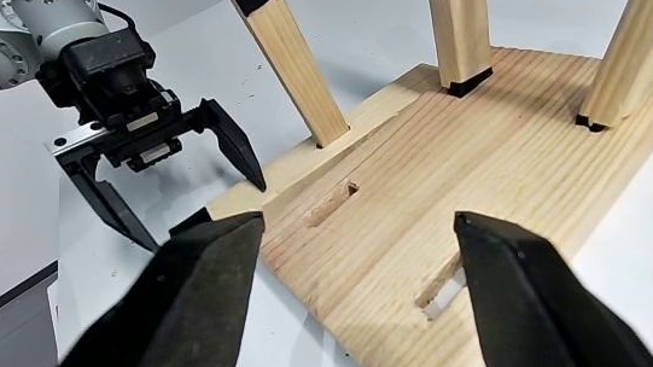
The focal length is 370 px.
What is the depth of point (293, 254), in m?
0.196
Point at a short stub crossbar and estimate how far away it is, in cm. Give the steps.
Pixel: (285, 46)
Edges: (268, 60), (306, 41)
Size in pixels = sqrt((306 - 268)^2 + (60 - 41)^2) = 42 px
Actual size: about 2.6 cm
Distance = focal length * actual size / size in pixels = 370 * 2.6 / 42 = 22.9 cm
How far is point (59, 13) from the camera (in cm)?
23.8
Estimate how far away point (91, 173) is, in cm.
23.2
